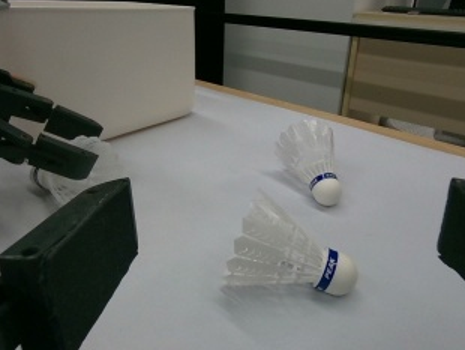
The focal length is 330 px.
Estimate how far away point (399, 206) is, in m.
0.29
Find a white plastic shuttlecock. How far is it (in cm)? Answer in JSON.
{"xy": [305, 143], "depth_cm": 30.6}
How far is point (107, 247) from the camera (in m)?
0.07
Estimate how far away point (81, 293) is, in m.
0.07
